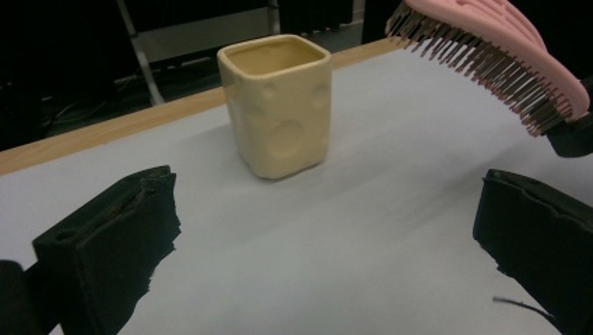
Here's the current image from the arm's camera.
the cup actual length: 13 centimetres
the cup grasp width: 9 centimetres
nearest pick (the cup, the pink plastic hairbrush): the pink plastic hairbrush
